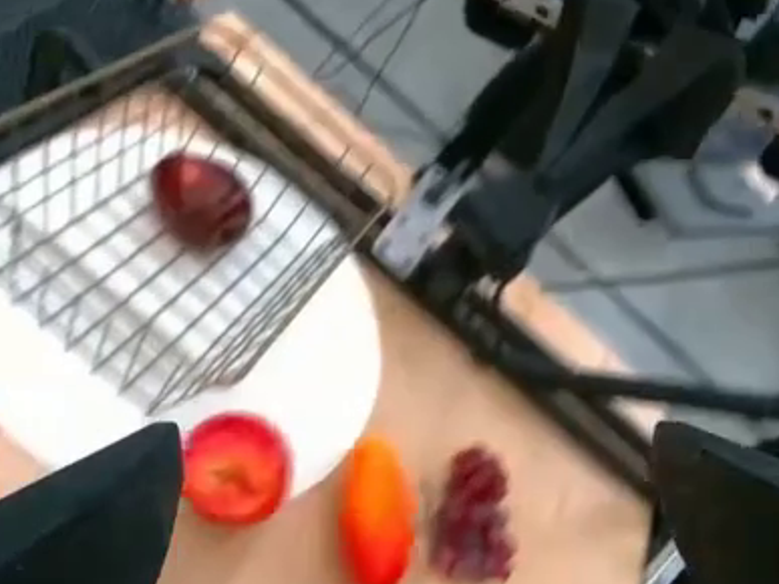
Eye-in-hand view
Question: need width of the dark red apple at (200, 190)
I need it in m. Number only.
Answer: 0.076

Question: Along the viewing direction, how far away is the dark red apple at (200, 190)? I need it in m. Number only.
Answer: 0.520

